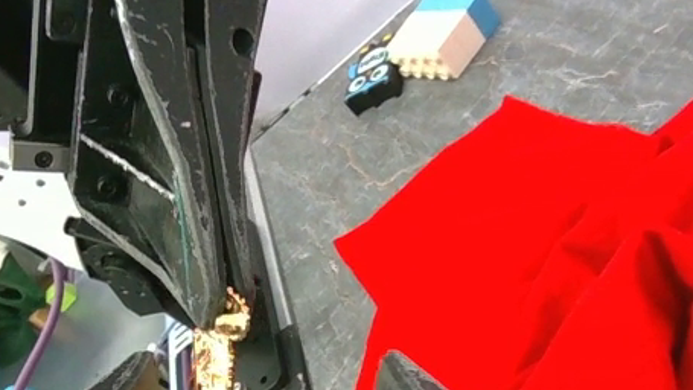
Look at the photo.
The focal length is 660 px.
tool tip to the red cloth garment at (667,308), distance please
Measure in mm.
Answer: approx 113 millimetres
